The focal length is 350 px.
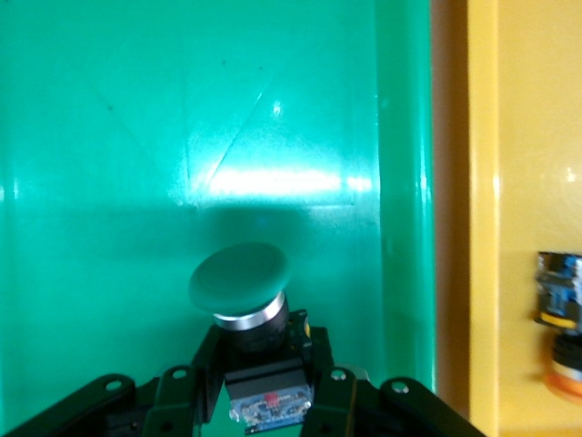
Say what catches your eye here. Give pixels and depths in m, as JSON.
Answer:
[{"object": "green-capped button", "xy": [242, 278], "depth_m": 0.129}, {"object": "green tray", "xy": [136, 109], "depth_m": 0.190}]

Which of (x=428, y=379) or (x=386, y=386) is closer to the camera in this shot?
(x=386, y=386)

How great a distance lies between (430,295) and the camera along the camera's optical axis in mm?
181

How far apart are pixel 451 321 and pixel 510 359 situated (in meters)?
0.050

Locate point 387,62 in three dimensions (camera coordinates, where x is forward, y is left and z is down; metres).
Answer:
(0.191, -0.051, -0.086)

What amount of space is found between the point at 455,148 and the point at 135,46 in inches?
7.17

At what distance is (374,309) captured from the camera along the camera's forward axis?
7.93 inches

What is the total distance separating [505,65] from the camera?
0.650ft

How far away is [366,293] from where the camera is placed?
0.201 meters

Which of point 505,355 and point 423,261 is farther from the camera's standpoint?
point 505,355

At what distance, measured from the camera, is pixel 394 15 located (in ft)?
0.607

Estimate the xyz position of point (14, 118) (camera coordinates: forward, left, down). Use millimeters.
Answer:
(187, 150, -54)

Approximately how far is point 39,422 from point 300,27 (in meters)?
0.202

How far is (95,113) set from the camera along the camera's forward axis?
0.189m

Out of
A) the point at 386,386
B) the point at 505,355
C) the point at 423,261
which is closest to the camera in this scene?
the point at 386,386

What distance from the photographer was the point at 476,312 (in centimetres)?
17.8

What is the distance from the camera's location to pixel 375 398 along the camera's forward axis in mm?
111

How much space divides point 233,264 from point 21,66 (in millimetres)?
164
